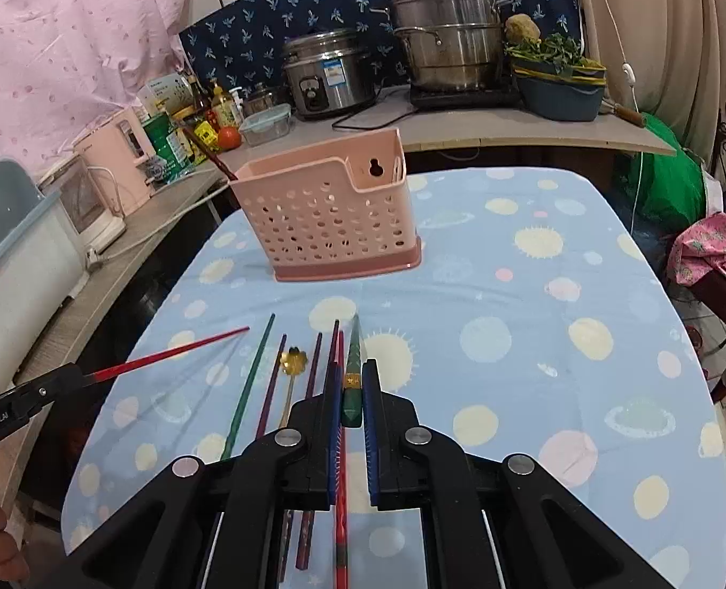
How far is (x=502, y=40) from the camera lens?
1.947 ft

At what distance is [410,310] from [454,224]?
0.508ft

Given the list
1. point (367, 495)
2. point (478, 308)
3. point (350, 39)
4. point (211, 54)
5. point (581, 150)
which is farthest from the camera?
point (211, 54)

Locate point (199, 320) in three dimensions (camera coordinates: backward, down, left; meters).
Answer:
(-0.400, 0.035, 0.216)

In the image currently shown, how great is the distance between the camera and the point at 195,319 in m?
0.40

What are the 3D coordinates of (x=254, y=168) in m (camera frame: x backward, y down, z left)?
(-0.365, -0.152, 0.130)

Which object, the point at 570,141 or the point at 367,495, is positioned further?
the point at 570,141

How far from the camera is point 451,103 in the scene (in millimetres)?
685

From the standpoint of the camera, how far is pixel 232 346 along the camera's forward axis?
1.157 ft

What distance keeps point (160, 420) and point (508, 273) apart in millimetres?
411

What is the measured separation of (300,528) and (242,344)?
0.21m

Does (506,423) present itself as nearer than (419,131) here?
Yes

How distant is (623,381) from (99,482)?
1.771 ft

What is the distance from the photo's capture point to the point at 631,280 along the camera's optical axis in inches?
10.91

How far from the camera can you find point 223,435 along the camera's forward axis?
271 mm

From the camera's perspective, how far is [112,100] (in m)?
0.67

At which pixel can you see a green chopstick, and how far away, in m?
[354, 354], 0.305 m

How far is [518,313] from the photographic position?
28.9cm
